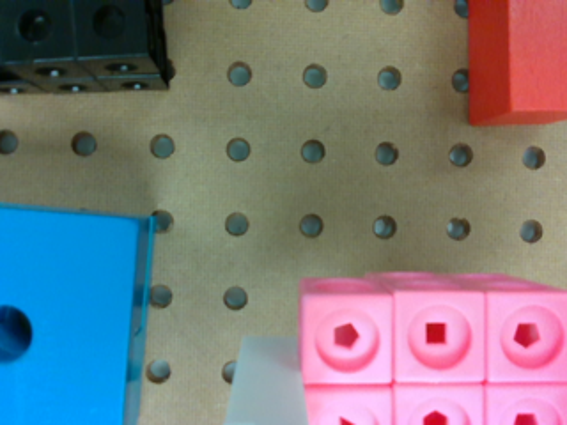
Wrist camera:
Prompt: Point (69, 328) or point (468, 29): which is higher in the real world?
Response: It's point (69, 328).

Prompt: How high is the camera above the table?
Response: It's 0.185 m up.

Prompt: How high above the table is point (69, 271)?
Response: It's 0.030 m up.

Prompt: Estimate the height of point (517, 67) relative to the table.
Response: It's 0.029 m up.

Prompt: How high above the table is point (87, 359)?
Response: Its height is 0.030 m.

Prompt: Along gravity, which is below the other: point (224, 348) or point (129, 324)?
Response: It's point (224, 348).

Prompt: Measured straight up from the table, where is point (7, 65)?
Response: It's 0.038 m up.

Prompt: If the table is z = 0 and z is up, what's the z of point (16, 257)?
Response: Its height is 0.030 m.

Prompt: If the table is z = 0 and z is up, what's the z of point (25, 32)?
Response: Its height is 0.037 m.

